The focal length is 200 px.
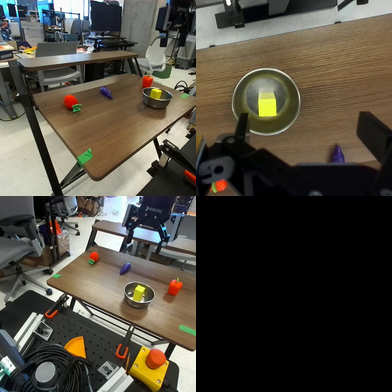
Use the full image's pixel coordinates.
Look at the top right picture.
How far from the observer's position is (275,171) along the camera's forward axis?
0.083m

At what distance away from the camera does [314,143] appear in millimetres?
422

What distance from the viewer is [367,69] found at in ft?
1.315

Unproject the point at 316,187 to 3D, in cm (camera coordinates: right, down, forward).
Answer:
(0.8, 3.2, 7.4)

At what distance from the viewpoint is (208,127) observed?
0.389 m

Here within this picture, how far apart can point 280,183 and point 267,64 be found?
0.319 meters

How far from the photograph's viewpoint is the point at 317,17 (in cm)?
105.1

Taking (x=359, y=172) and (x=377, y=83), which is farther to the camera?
(x=377, y=83)

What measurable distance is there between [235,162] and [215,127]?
318 millimetres

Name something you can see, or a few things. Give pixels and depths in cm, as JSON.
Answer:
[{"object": "bowl", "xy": [269, 127], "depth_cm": 37.0}, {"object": "block", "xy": [267, 107], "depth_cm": 31.9}]

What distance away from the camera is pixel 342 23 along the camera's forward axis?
1.232 feet

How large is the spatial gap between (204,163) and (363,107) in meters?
0.366

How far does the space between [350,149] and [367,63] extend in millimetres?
177

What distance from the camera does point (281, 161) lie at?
0.294 feet

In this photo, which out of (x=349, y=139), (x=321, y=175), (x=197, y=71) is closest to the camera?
(x=321, y=175)

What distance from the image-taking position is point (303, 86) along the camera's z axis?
39.4cm

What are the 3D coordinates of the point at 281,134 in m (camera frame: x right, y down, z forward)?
(-0.026, 0.075, 0.410)

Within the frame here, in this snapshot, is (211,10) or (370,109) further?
(211,10)
